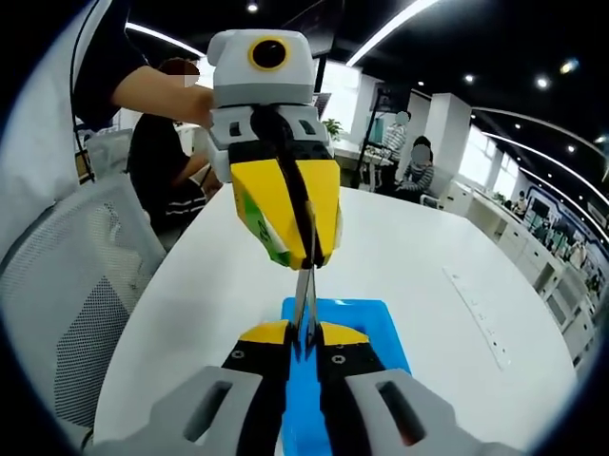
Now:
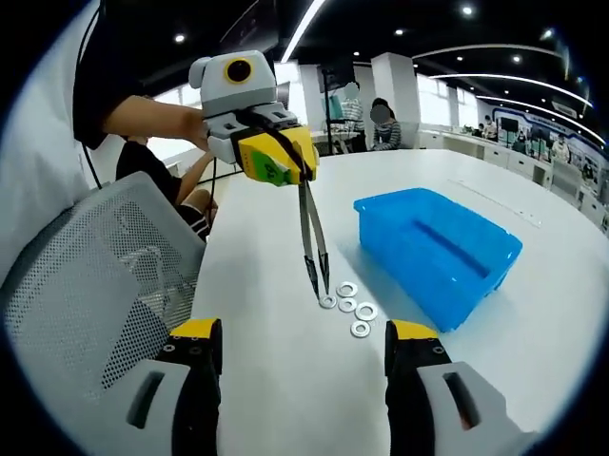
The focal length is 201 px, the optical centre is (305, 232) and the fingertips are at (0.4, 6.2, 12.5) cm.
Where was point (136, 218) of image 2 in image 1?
[106, 219]
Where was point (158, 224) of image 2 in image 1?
[124, 228]
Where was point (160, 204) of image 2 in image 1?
[131, 208]
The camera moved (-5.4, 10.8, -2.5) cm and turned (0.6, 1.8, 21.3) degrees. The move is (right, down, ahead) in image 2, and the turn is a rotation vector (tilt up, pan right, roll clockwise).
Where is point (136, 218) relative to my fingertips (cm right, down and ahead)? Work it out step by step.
Match in image 1: (106, 219)
Lens distortion: too large to triangulate
Depth ~ 19.8 cm
Right of the camera ~ -22.5 cm
Down from the camera ~ -1.9 cm
Offset = (right, down, depth) - fingertips = (-22.5, -1.9, 19.8) - (0.4, 6.2, 12.5) = (-22.9, -8.1, 7.3) cm
Between the fingers? no
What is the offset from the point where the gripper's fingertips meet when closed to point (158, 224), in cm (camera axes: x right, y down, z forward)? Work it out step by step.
Match in image 1: (124, 228)
Lens distortion: too large to triangulate
Depth ~ 23.0 cm
Right of the camera ~ -20.8 cm
Down from the camera ~ -1.1 cm
Offset = (right, down, depth) - fingertips = (-20.8, -1.1, 23.0) - (0.4, 6.2, 12.5) = (-21.2, -7.3, 10.5) cm
Between the fingers? no
